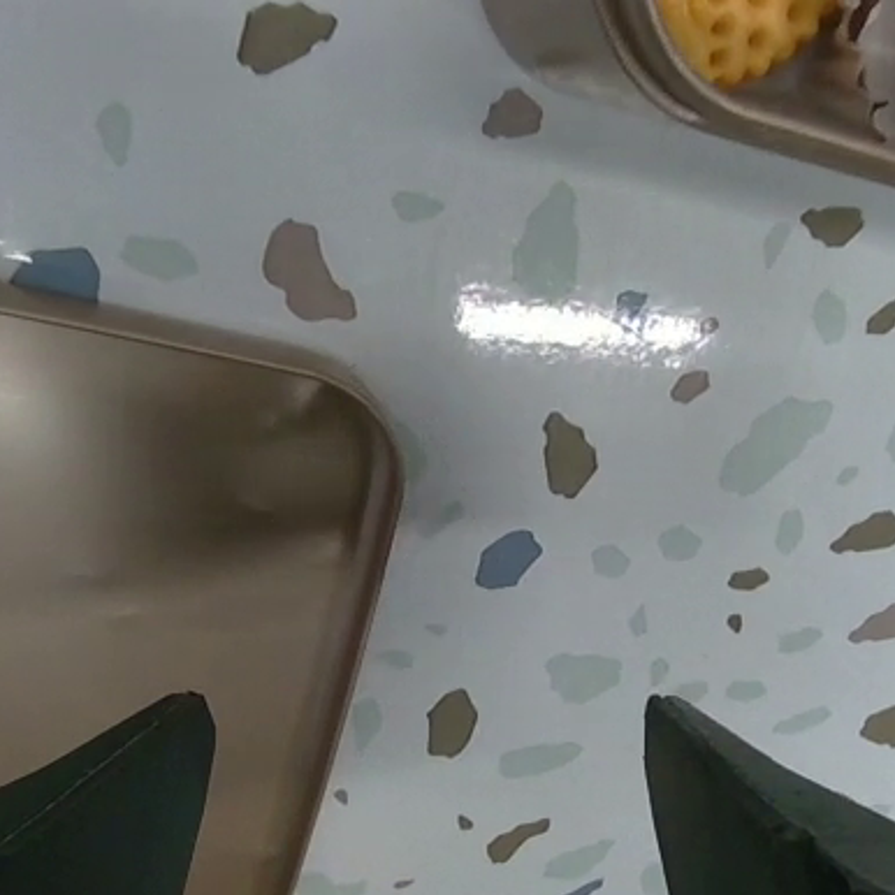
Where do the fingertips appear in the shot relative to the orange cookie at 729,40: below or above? below
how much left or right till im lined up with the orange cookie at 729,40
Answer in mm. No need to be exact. 47 mm right
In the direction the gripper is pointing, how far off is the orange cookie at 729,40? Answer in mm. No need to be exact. 69 mm
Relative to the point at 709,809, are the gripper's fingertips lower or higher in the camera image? higher
